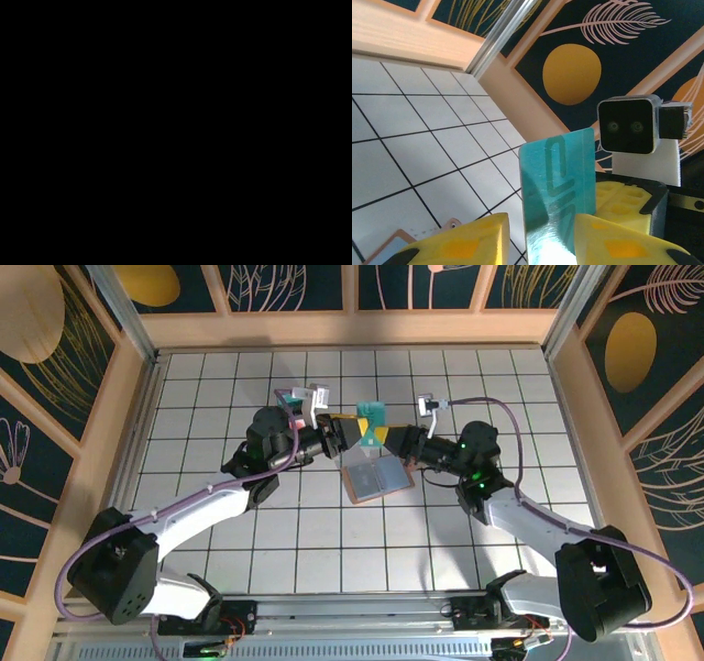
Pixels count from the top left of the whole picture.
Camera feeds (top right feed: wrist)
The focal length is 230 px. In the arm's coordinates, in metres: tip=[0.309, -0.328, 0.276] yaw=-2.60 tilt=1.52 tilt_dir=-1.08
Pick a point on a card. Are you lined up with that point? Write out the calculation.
Card: at (556, 181)
Spot straight below the gripper: (540, 224)
Offset right in the image ≈ -0.005 m (measured parallel to the ground, though from here the point appears right of the landing spot)
Offset up in the image ≈ 0.009 m
Image right, in the arm's axes = (cos(yaw), sin(yaw)) = (cos(-2.60), sin(-2.60)) = (-0.857, -0.516)
Image up, in the arm's axes = (-sin(yaw), cos(yaw)) = (0.516, -0.857)
Move = offset right * image right + offset up * image up = -0.005 * (-0.857, -0.516) + 0.009 * (0.516, -0.857) = (0.009, -0.005) m
Goal = tip + move = (0.309, -0.328) + (0.009, -0.005) = (0.318, -0.333) m
Length of the move = sqrt(0.009^2 + (-0.005)^2) = 0.010 m
Lined up (within 0.02 m)? 0.010 < 0.02, so yes
